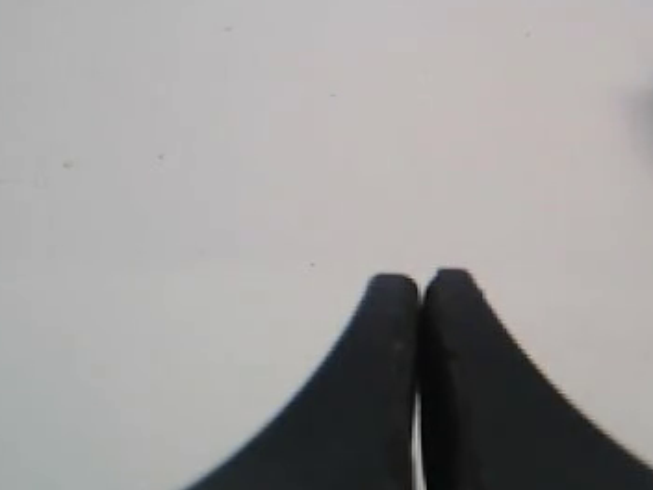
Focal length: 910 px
The z-distance from the camera to pixel x=58, y=266 is forty centimetres.
The z-distance from the camera to pixel x=375, y=231 is forty-one centimetres.
The z-distance from the camera to pixel x=633, y=388 is thirty-four centimetres.
